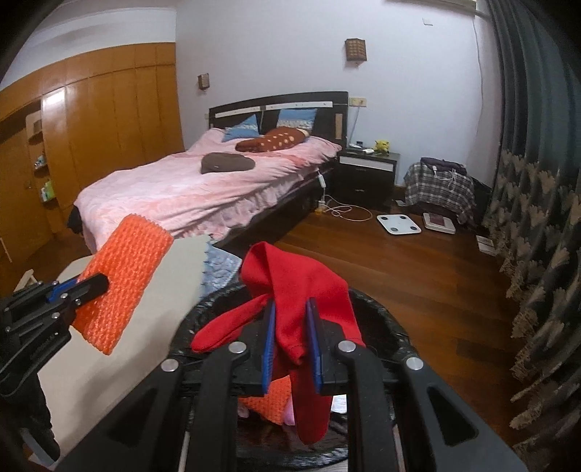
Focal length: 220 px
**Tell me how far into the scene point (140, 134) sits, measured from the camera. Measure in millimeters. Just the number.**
2540

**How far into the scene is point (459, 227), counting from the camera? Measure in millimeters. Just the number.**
1532

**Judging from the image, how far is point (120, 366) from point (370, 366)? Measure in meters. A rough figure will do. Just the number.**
0.39

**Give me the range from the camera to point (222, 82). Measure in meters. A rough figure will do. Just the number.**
2.32

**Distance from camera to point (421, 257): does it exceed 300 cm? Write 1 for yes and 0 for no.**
0

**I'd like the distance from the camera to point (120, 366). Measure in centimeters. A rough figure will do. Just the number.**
25

